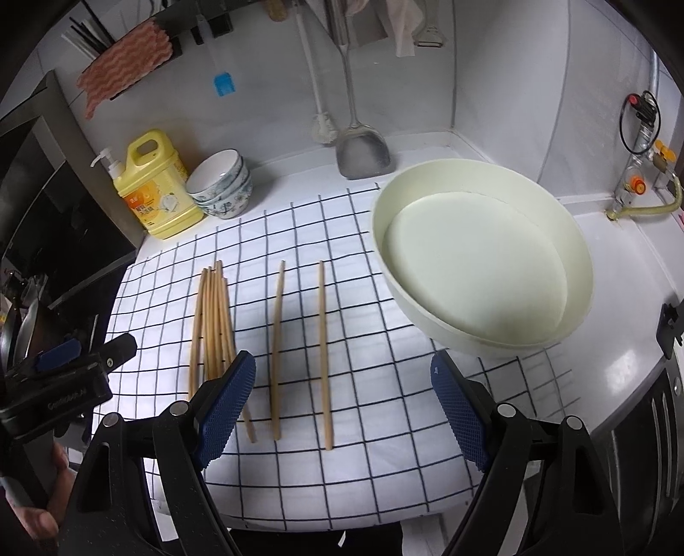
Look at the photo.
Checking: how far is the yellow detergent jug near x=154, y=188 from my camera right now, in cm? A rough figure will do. 36
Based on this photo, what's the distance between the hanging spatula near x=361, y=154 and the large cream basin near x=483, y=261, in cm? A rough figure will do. 27
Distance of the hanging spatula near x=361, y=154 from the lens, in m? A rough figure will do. 0.40
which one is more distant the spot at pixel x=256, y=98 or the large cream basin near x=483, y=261 spot at pixel x=256, y=98
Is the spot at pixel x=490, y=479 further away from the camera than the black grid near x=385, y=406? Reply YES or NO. NO
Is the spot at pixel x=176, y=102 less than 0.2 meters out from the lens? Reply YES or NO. NO
